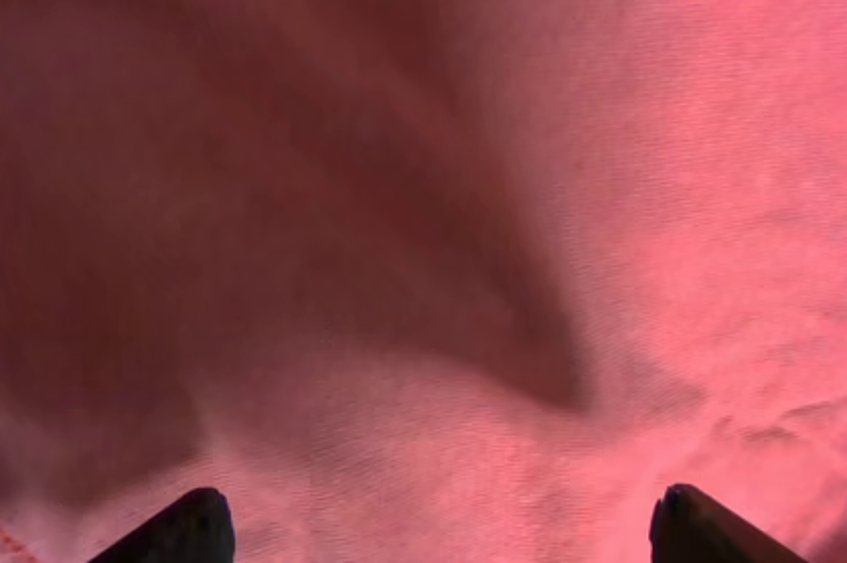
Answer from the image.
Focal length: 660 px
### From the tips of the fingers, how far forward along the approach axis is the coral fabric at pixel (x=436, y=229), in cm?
About 3.3 cm

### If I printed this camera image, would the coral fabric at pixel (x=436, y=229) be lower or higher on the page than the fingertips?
Higher

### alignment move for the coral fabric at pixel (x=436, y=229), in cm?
0.1 cm left, 3.3 cm up

